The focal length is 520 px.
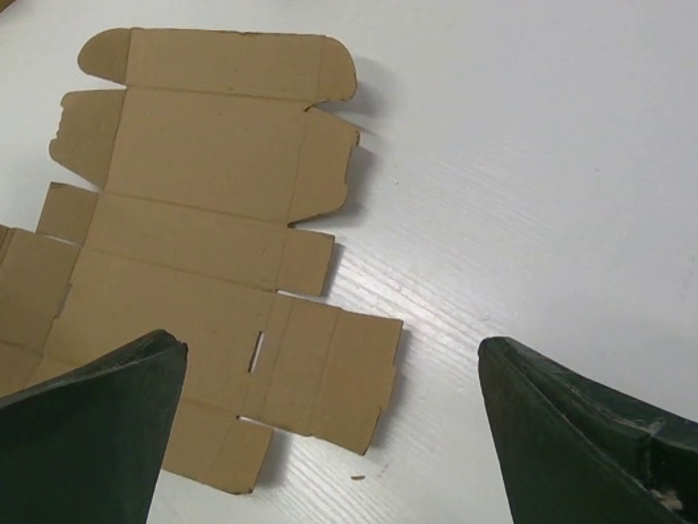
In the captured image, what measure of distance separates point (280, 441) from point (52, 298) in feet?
0.780

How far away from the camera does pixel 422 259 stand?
1.157 feet

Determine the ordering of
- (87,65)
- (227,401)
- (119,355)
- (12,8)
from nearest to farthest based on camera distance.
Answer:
(119,355)
(227,401)
(87,65)
(12,8)

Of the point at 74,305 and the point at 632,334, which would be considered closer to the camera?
the point at 632,334

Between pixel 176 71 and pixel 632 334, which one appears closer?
pixel 632 334

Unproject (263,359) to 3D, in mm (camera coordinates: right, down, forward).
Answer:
(-60, 69, 361)

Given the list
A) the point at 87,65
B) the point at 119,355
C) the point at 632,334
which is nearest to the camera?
the point at 119,355

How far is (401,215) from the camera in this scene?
36.5 cm

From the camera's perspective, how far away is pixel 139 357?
0.118 meters

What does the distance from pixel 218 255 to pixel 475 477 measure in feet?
0.786

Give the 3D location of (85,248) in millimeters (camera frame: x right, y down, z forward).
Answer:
(-224, -11, 433)

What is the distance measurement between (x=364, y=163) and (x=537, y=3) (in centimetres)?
17.1

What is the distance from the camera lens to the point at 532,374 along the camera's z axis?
11.1 centimetres

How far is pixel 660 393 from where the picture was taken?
0.957 ft

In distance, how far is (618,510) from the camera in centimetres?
7.6

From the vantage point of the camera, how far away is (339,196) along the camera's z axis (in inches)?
14.44

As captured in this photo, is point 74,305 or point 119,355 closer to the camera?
point 119,355

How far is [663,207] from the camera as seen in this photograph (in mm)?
320

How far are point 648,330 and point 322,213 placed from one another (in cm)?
22.0

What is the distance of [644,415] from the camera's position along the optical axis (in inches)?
3.39

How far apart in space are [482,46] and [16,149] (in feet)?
1.437

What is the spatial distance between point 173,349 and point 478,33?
1.141ft

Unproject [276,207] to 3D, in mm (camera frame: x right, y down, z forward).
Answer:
(-55, -41, 394)
